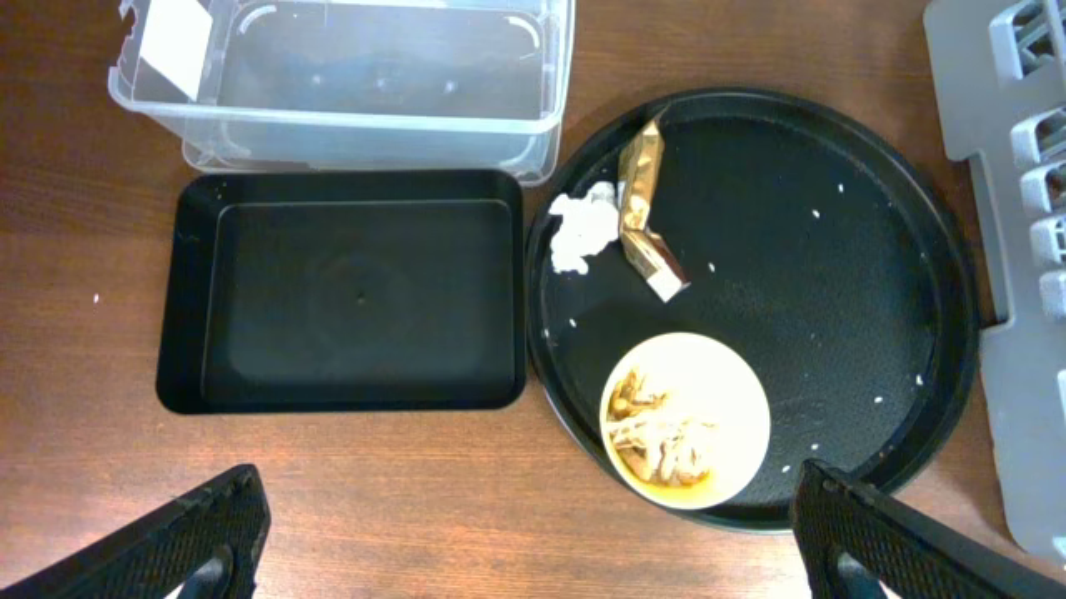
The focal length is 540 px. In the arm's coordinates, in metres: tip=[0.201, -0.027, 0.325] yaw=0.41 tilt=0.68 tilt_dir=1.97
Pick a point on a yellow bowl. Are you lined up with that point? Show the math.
Yellow bowl: at (683, 415)
Where the gripper would land, going straight down: (524, 440)
Gap right in the image ≈ 0.122 m
Gap up in the image ≈ 0.021 m
Image right, in the arm's axes = (cos(yaw), sin(yaw)) = (cos(0.41), sin(0.41)) = (0.917, 0.399)
Image up, in the arm's axes = (-sin(yaw), cos(yaw)) = (-0.399, 0.917)
Move = gap right × image right + gap up × image up = 0.122 × (0.917, 0.399) + 0.021 × (-0.399, 0.917) = (0.103, 0.068) m
New position = tip + move = (0.201, -0.027) + (0.103, 0.068) = (0.304, 0.041) m
Length of the move = √(0.103² + 0.068²) = 0.123 m
Lined up (within 0.02 m)? 0.123 ≥ 0.02, so no
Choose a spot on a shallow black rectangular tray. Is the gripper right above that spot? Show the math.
Shallow black rectangular tray: at (340, 292)
Where the gripper would land, going straight down: (524, 440)
Gap right in the image ≈ -0.153 m
Gap up in the image ≈ 0.117 m
Image right, in the arm's axes = (cos(yaw), sin(yaw)) = (cos(0.41), sin(0.41)) = (0.917, 0.399)
Image up, in the arm's axes = (-sin(yaw), cos(yaw)) = (-0.399, 0.917)
Move = gap right × image right + gap up × image up = -0.153 × (0.917, 0.399) + 0.117 × (-0.399, 0.917) = (-0.187, 0.046) m
New position = tip + move = (0.201, -0.027) + (-0.187, 0.046) = (0.014, 0.019) m
Length of the move = √((-0.187)² + 0.046²) = 0.193 m
Lined up (within 0.02 m)? 0.193 ≥ 0.02, so no
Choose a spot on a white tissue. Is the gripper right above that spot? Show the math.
White tissue: at (580, 228)
Where the gripper would land, going straight down: (524, 440)
Gap right in the image ≈ 0.042 m
Gap up in the image ≈ 0.167 m
Image right, in the arm's axes = (cos(yaw), sin(yaw)) = (cos(0.41), sin(0.41)) = (0.917, 0.399)
Image up, in the arm's axes = (-sin(yaw), cos(yaw)) = (-0.399, 0.917)
Move = gap right × image right + gap up × image up = 0.042 × (0.917, 0.399) + 0.167 × (-0.399, 0.917) = (-0.028, 0.170) m
New position = tip + move = (0.201, -0.027) + (-0.028, 0.170) = (0.173, 0.143) m
Length of the move = √((-0.028)² + 0.170²) = 0.172 m
Lined up (within 0.02 m)? 0.172 ≥ 0.02, so no
